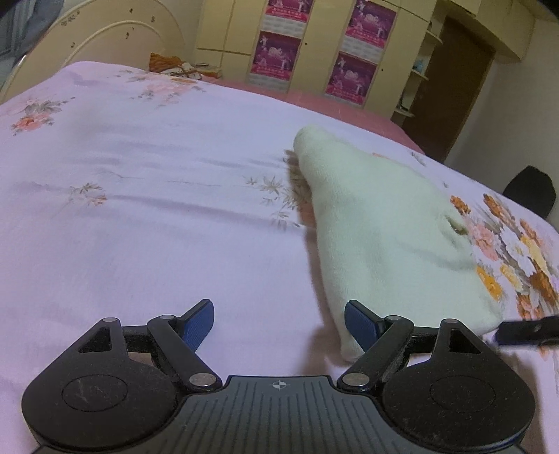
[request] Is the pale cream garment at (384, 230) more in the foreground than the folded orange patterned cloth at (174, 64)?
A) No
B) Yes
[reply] B) Yes
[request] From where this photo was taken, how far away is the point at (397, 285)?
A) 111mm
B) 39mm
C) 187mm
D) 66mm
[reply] C) 187mm
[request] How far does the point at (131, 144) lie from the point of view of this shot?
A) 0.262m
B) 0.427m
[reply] A) 0.262m
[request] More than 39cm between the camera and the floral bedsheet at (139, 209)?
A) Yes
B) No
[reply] B) No
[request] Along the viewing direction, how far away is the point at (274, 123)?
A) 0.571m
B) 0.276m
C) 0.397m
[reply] C) 0.397m
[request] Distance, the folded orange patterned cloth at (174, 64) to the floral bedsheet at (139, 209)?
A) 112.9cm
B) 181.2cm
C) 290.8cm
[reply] B) 181.2cm
